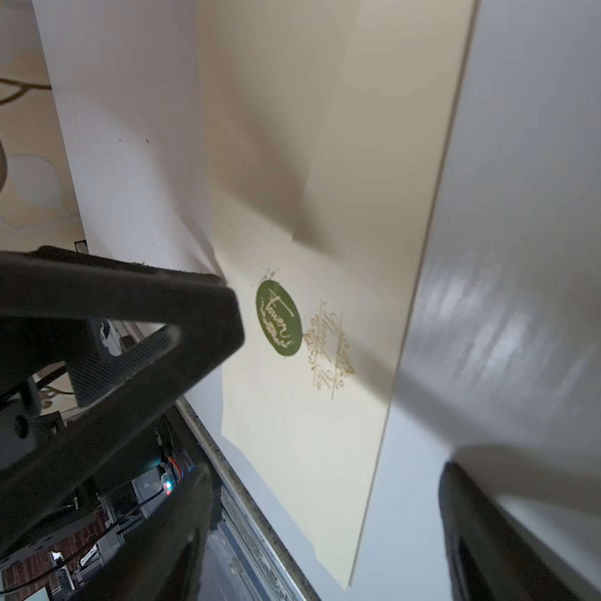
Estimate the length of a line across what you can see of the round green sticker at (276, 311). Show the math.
Actual size: about 3.1 cm
Edge pixels: (264, 281), (294, 353)
Apparent size = sqrt((294 - 264)^2 + (353 - 281)^2) = 78 px
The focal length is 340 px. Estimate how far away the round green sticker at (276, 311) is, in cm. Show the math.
Distance from the camera = focal length * actual size / apparent size = 340 * 3.1 / 78 = 13.5 cm
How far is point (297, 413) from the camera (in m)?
0.150
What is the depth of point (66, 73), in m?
0.296
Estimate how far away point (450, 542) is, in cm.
9.3
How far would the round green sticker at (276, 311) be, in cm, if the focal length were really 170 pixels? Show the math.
Distance from the camera = focal length * actual size / apparent size = 170 * 3.1 / 78 = 6.8 cm
